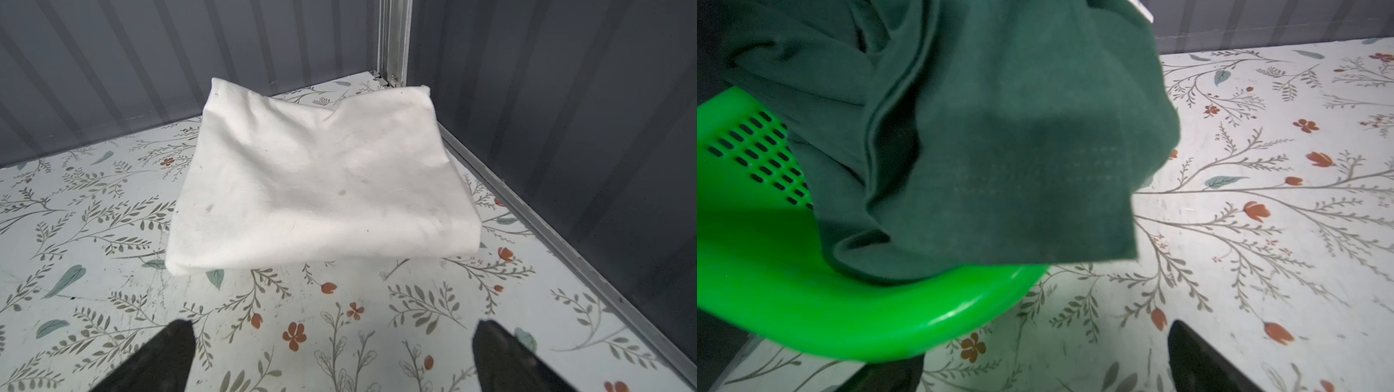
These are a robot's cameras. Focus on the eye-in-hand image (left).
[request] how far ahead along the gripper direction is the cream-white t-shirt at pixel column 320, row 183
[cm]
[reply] The axial distance from the jaws to the cream-white t-shirt at pixel column 320, row 183 is 16.9 centimeters.
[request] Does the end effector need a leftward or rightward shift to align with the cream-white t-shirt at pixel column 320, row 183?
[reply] With the gripper as reference, the cream-white t-shirt at pixel column 320, row 183 sits to the left.
